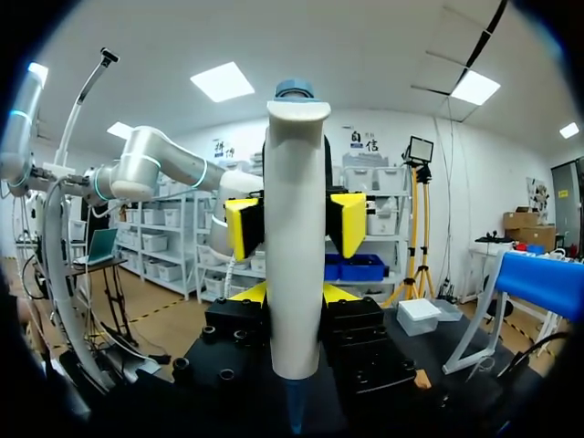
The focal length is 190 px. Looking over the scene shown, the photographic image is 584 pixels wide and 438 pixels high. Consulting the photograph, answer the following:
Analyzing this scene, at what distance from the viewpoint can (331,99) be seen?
2.15m

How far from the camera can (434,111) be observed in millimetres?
1930

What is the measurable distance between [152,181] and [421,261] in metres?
2.59

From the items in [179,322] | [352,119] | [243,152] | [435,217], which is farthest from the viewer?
[243,152]

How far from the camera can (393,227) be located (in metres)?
1.60

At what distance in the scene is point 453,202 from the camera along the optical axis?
1958mm

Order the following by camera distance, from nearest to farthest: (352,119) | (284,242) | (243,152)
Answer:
(284,242) < (352,119) < (243,152)

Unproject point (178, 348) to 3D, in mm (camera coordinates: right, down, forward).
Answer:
(-981, 1126, 1080)

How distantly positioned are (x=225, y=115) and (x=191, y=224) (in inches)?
66.78

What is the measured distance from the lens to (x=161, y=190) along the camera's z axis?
2.33 m

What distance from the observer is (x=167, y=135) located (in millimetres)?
2858

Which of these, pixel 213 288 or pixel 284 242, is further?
pixel 213 288

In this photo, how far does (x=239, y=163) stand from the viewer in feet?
6.72

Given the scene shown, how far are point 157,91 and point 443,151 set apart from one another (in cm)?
391.1

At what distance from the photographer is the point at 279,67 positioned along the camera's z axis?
158.4 cm

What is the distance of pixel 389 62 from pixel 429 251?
2239mm

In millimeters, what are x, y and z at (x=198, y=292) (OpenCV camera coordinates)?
(-1242, 1009, 2077)

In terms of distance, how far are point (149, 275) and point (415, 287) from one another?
3605 mm

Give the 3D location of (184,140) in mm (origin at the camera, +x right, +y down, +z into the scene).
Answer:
(-2003, -1316, 2872)

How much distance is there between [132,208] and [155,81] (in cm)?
226.1

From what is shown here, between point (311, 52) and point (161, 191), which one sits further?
point (161, 191)

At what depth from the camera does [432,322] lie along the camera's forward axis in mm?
381

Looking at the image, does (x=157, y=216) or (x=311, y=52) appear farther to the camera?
(x=157, y=216)
